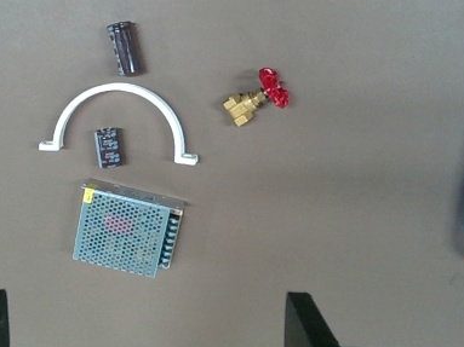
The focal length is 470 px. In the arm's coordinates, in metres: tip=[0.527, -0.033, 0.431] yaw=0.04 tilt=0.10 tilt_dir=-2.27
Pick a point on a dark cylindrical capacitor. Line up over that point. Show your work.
Dark cylindrical capacitor: at (121, 32)
Where the gripper would land: (192, 132)
Gap right in the picture ≈ -0.080 m
Gap up in the picture ≈ 0.125 m
Picture right, in the arm's axes = (cos(yaw), sin(yaw)) = (cos(0.04), sin(0.04)) = (0.999, 0.040)
Picture up, in the arm's axes = (-sin(yaw), cos(yaw)) = (-0.040, 0.999)
Move = gap right × picture right + gap up × picture up = -0.080 × (0.999, 0.040) + 0.125 × (-0.040, 0.999) = (-0.085, 0.122) m
New position = tip + move = (0.527, -0.033) + (-0.085, 0.122) = (0.442, 0.089) m
Length of the move = √((-0.085)² + 0.122²) = 0.149 m
Lined up before the move (within 0.02 m)? 0.149 ≥ 0.02, so no
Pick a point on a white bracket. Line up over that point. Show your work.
White bracket: at (184, 158)
Where the gripper would land: (192, 132)
Gap right in the picture ≈ -0.009 m
Gap up in the picture ≈ -0.030 m
Picture right, in the arm's axes = (cos(yaw), sin(yaw)) = (cos(0.04), sin(0.04)) = (0.999, 0.040)
Picture up, in the arm's axes = (-sin(yaw), cos(yaw)) = (-0.040, 0.999)
Move = gap right × picture right + gap up × picture up = -0.009 × (0.999, 0.040) + (-0.030) × (-0.040, 0.999) = (-0.008, -0.030) m
New position = tip + move = (0.527, -0.033) + (-0.008, -0.030) = (0.519, -0.063) m
Length of the move = √((-0.008)² + (-0.030)²) = 0.031 m
Lined up before the move (within 0.02 m)? 0.031 ≥ 0.02, so no
